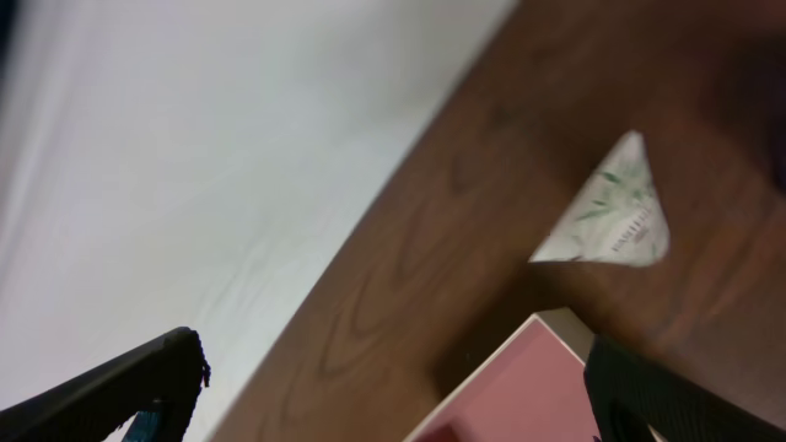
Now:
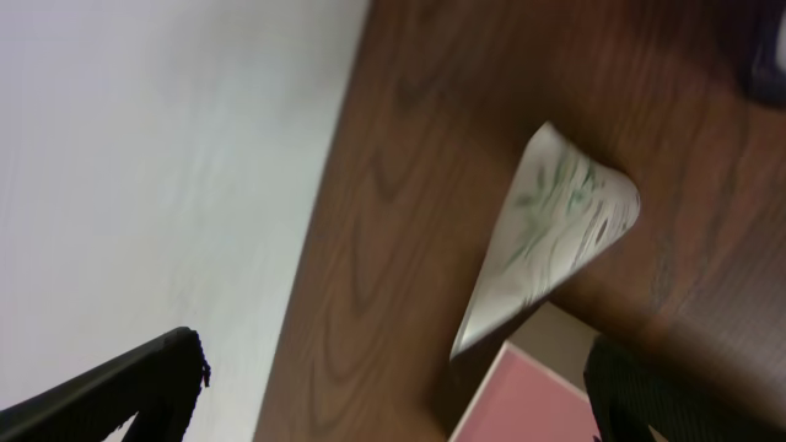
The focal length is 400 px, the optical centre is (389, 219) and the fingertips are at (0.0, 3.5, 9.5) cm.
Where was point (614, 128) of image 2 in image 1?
[664, 184]
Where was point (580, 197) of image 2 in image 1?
[638, 195]
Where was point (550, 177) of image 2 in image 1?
[628, 169]
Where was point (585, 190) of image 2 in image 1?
[643, 193]
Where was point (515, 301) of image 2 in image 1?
[573, 250]
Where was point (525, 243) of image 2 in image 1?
[595, 209]
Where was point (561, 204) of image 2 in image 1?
[627, 194]
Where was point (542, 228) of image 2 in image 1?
[609, 205]
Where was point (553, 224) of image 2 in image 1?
[616, 206]
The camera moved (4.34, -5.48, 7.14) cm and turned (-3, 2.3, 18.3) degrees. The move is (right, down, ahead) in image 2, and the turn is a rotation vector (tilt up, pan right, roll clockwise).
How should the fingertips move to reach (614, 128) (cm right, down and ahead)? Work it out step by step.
Same point in image 1: (664, 184)
Lens distortion: small
Corrected for the turn = (664, 184) rotated by (3, -2.3, -18.3) degrees = (617, 83)
Parallax in y = 83 - 128 = -45 px
Pixels from centre = 83 - 219 = -136 px
Depth = (focal length * move down - pixels from centre * move ahead) / parallax = (400 * (-5.48) - (-136) * 7.14) / (-45) = (-2192 - (-971.04)) / (-45) = -1220.96 / (-45) = 27.1 cm
Right of the camera ~ 15.4 cm
Down from the camera ~ -6.2 cm
From the fingertips = (right, down, depth) - fingertips = (15.4, -6.2, 27.1) - (0.0, 3.5, 9.5) = (15.4, -9.7, 17.6) cm
Between the fingers? no
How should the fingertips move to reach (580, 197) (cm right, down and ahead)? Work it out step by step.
Same point in image 1: (638, 195)
Lens distortion: small
Corrected for the turn = (638, 195) rotated by (3, -2.3, -18.3) degrees = (596, 101)
Parallax in y = 101 - 197 = -96 px
Pixels from centre = 101 - 219 = -118 px
Depth = (focal length * move down - pixels from centre * move ahead) / parallax = (400 * (-5.48) - (-118) * 7.14) / (-96) = (-2192 - (-842.52)) / (-96) = -1349.48 / (-96) = 14.1 cm
Right of the camera = (x - centre x) * depth / focal length = (580 - 389) * 14.1 / 400 = 6.7 cm
Down from the camera = (y - centre y) * depth / focal length = (197 - 219) * 14.1 / 400 = -0.8 cm
From the fingertips = (right, down, depth) - fingertips = (6.7, -0.8, 14.1) - (0.0, 3.5, 9.5) = (6.7, -4.3, 4.6) cm
Between the fingers? no
